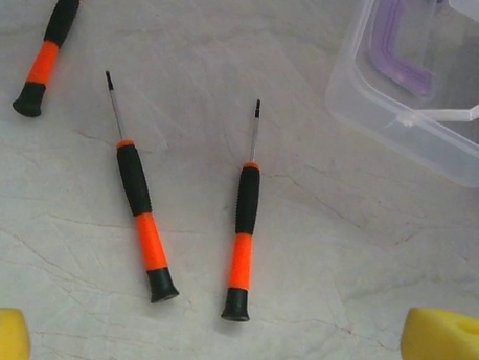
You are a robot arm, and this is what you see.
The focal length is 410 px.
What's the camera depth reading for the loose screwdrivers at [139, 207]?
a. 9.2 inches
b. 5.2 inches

a.

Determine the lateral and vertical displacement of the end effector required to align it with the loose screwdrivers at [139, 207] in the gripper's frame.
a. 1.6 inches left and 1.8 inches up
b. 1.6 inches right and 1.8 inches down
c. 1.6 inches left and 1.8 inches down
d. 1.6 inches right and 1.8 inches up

c.

